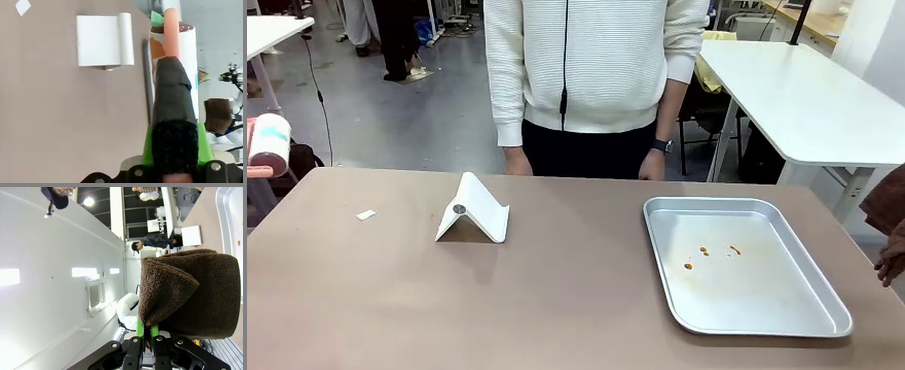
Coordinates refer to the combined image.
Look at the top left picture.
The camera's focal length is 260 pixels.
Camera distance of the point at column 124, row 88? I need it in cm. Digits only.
72.6

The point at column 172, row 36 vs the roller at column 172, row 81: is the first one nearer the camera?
No.

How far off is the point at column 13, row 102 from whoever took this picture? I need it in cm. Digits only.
34.5

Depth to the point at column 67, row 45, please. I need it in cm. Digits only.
47.9

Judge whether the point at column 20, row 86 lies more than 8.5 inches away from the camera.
Yes.

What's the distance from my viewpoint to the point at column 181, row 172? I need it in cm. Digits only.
10.8

